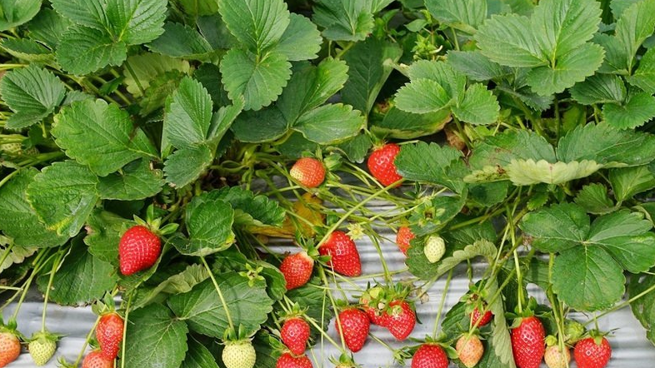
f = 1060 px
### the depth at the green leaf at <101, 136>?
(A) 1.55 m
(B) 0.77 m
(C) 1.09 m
(B)

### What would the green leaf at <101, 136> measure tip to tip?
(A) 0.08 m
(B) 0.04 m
(A)

